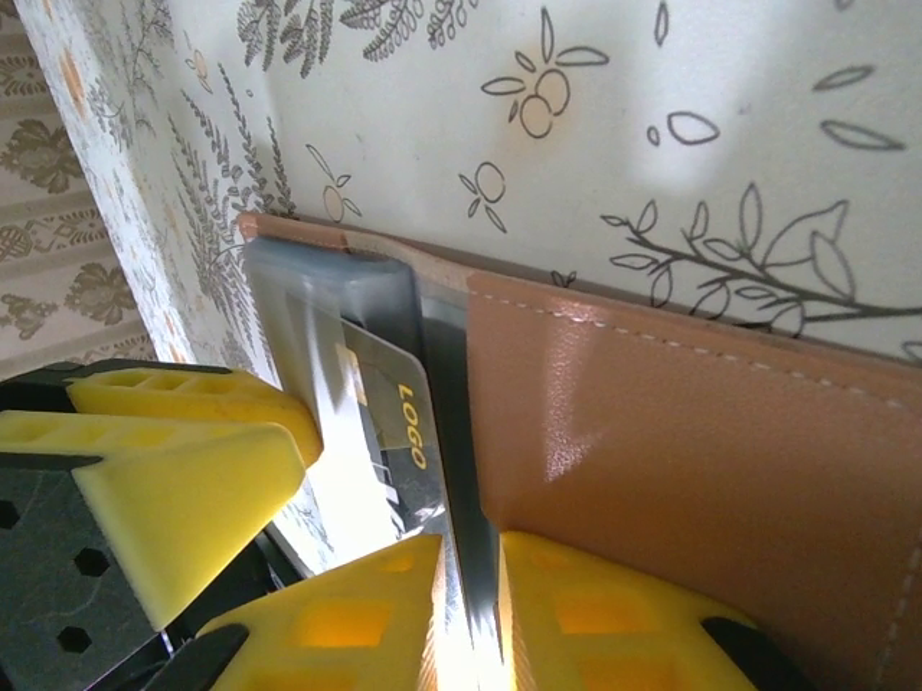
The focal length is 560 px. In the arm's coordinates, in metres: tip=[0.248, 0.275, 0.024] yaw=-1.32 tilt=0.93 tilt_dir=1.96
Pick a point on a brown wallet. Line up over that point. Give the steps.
Brown wallet: pixel (690, 475)
Spot straight below the gripper: (535, 517)
Gap right in the picture: about 0.027 m
Gap up in the picture: about 0.033 m
Picture right, in the arm's axes = (cos(yaw), sin(yaw)) = (cos(-1.32), sin(-1.32)) = (0.248, -0.969)
Picture up, in the arm's axes = (-sin(yaw), cos(yaw)) = (0.969, 0.248)
Move = gap right * picture right + gap up * picture up = 0.027 * (0.248, -0.969) + 0.033 * (0.969, 0.248) = (0.039, -0.018) m
New position = tip + move = (0.248, 0.275) + (0.039, -0.018) = (0.287, 0.257) m
Distance to move = sqrt(0.039^2 + (-0.018)^2) = 0.043 m
Lined up already (within 0.02 m)? 0.043 >= 0.02, so no
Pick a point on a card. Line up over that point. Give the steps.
Card: pixel (389, 419)
Spot straight below the gripper: (535, 517)
Gap right in the picture: about -0.025 m
Gap up in the picture: about 0.015 m
Picture right, in the arm's axes = (cos(yaw), sin(yaw)) = (cos(-1.32), sin(-1.32)) = (0.248, -0.969)
Picture up, in the arm's axes = (-sin(yaw), cos(yaw)) = (0.969, 0.248)
Move = gap right * picture right + gap up * picture up = -0.025 * (0.248, -0.969) + 0.015 * (0.969, 0.248) = (0.008, 0.028) m
New position = tip + move = (0.248, 0.275) + (0.008, 0.028) = (0.256, 0.303) m
Distance to move = sqrt(0.008^2 + 0.028^2) = 0.029 m
Lined up already (within 0.02 m)? 0.029 >= 0.02, so no
